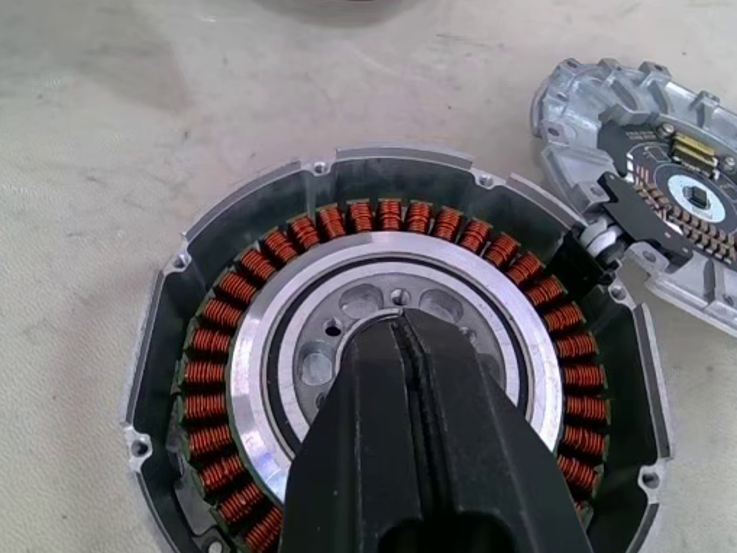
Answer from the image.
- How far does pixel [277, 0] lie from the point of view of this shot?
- Around 184 millimetres
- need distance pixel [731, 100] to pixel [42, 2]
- Around 217 millimetres
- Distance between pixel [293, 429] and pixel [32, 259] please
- Around 81 millimetres
